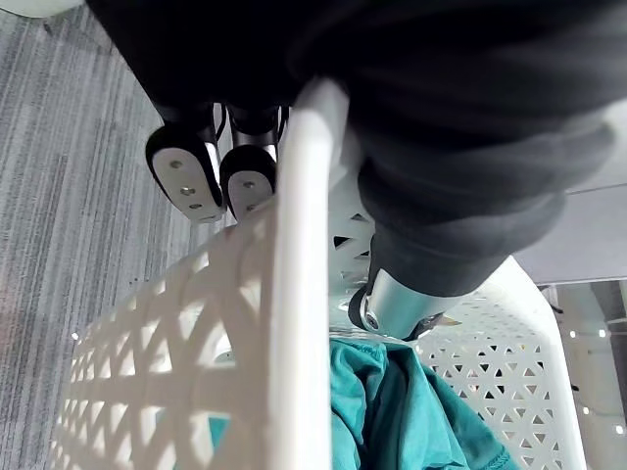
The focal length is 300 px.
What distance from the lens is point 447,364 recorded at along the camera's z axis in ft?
0.84

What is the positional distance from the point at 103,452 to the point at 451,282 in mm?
136

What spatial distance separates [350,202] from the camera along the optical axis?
7.3cm

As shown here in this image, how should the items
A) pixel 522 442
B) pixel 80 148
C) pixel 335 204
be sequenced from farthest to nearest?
pixel 80 148 → pixel 522 442 → pixel 335 204

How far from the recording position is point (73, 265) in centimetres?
54.3

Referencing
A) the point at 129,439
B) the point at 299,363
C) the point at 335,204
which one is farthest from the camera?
the point at 129,439

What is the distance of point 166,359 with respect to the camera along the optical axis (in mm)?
91

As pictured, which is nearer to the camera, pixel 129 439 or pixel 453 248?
pixel 453 248

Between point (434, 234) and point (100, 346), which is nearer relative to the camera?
point (434, 234)

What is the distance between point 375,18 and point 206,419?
0.08 metres

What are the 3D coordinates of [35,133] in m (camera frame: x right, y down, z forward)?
(-0.528, -0.206, 0.547)

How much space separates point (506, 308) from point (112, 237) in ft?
2.23

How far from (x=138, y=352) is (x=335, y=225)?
0.282 feet

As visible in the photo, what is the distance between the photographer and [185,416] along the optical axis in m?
0.07

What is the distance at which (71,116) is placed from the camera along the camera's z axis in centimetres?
58.5

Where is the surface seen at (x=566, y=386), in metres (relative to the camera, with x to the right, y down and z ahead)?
(0.168, 0.096, 0.202)

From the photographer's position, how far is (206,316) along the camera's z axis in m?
0.08

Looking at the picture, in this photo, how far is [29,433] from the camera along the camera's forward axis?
1.518ft

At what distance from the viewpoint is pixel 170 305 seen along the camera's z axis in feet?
0.31

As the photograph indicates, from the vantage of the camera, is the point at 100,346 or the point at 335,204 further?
the point at 100,346

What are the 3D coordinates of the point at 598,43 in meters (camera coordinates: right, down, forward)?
(0.038, -0.027, 0.040)

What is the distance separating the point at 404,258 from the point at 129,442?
10.3 centimetres

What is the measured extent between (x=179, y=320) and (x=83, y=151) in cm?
69.1
